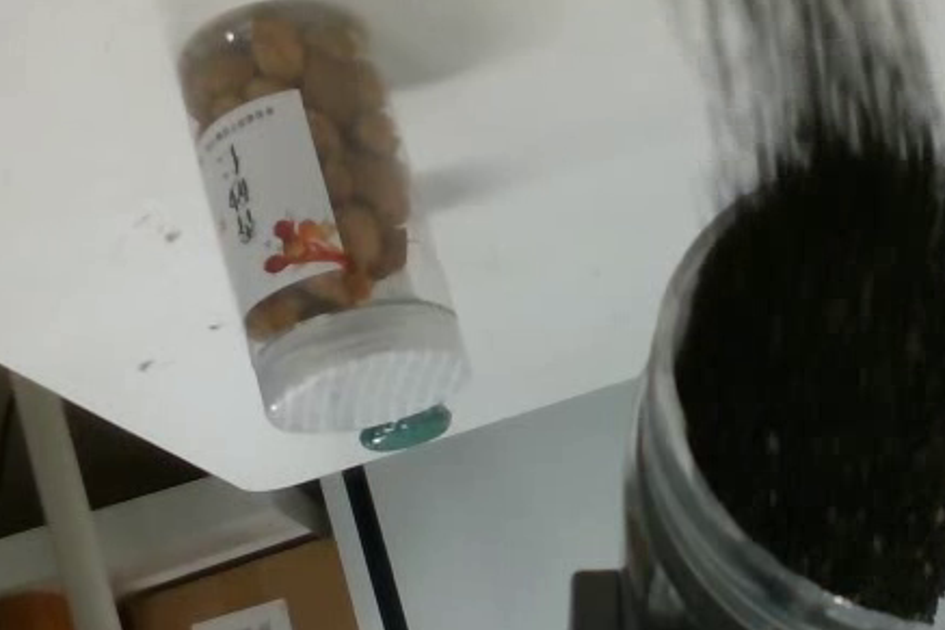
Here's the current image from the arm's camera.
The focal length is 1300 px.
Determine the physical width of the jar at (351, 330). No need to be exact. about 6 cm
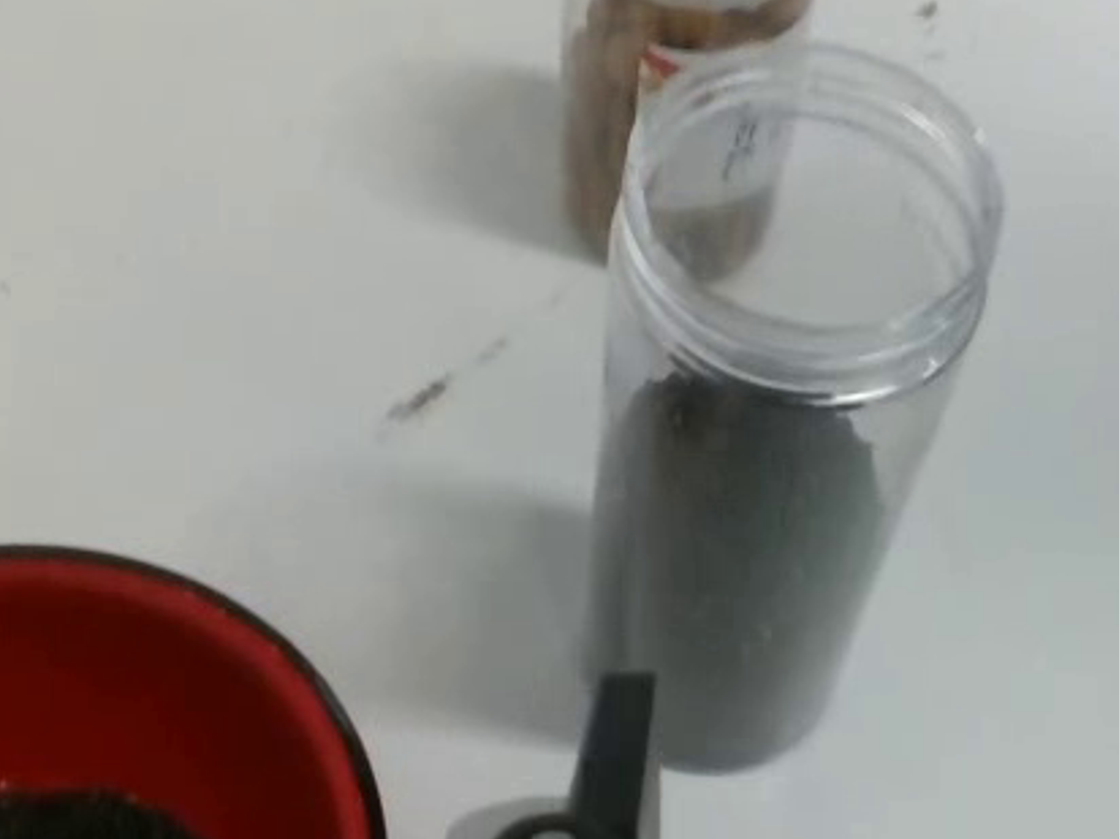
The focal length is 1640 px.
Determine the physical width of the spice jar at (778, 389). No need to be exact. about 6 cm
